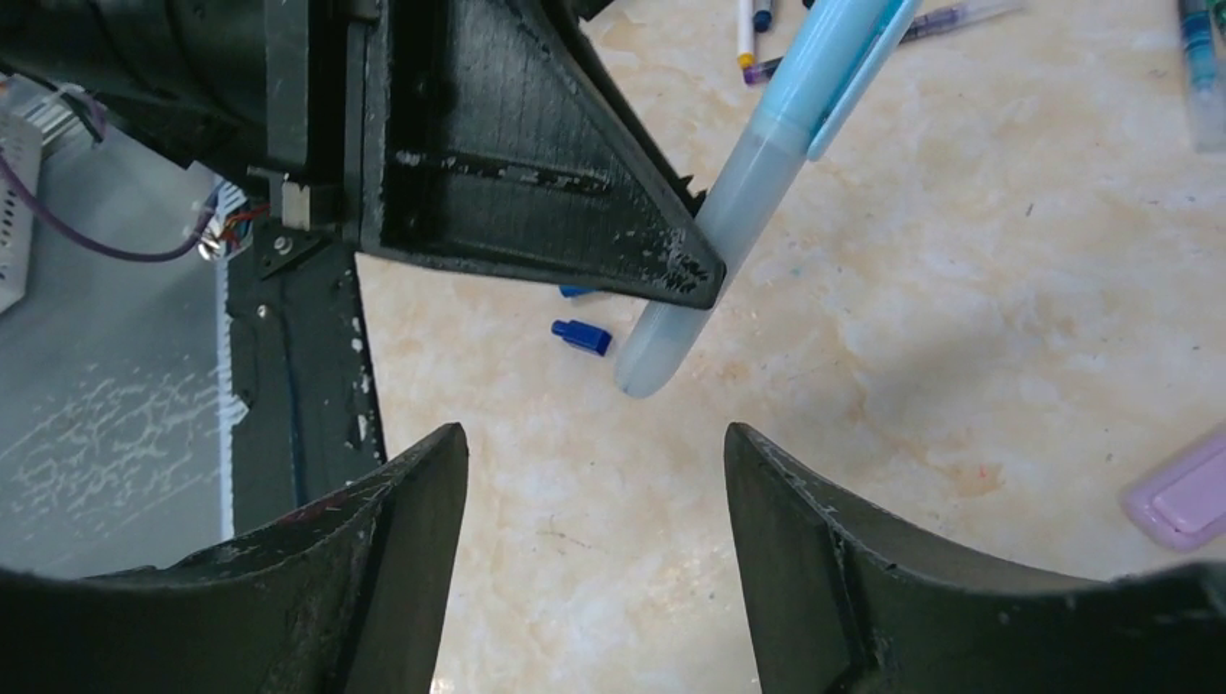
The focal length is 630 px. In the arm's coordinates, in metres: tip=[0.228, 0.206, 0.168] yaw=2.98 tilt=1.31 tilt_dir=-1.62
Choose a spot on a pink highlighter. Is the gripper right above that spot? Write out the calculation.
Pink highlighter: at (1177, 499)
Spot straight below the gripper: (732, 528)
Error right in the image ≈ 0.158 m
Error up in the image ≈ -0.002 m
Image right, in the arm's axes = (cos(yaw), sin(yaw)) = (cos(2.98), sin(2.98)) = (-0.987, 0.161)
Image up, in the arm's axes = (-sin(yaw), cos(yaw)) = (-0.161, -0.987)
Move = error right × image right + error up × image up = 0.158 × (-0.987, 0.161) + (-0.002) × (-0.161, -0.987) = (-0.156, 0.027) m
Goal = tip + move = (0.228, 0.206) + (-0.156, 0.027) = (0.072, 0.233) m
Distance to move = √((-0.156)² + 0.027²) = 0.158 m
Lined up (within 0.02 m)? 0.158 ≥ 0.02, so no
